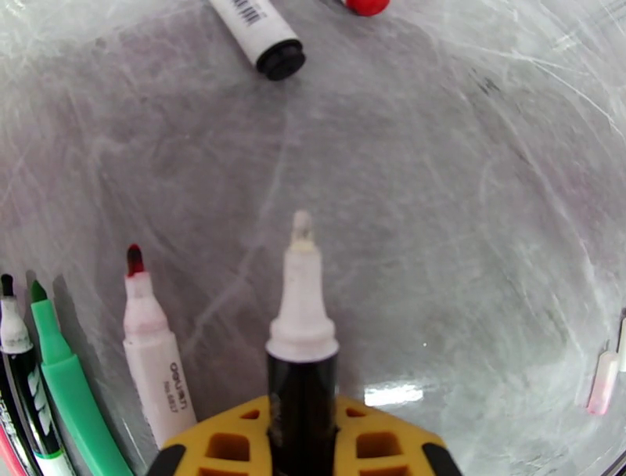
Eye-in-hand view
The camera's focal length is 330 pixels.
straight-line distance the point at (460,290) to the open pens at (152,353) = 9.5 centimeters
straight-line distance the pen at (301,314) to the point at (174,322) = 4.9 centimeters
straight-line distance the point at (398,426) to the point at (464,327) = 4.7 centimeters
straight-line distance the point at (553,345) to the point at (211,165) = 15.2 centimeters
the point at (464,327) distance from viewpoint = 9.9 centimeters
camera-to-point at (502,318) distance = 10.1 centimeters
the open pens at (152,353) distance from lens = 7.5 centimeters
closer to camera (the point at (174,322) vs the pen at (301,314)) = the pen at (301,314)
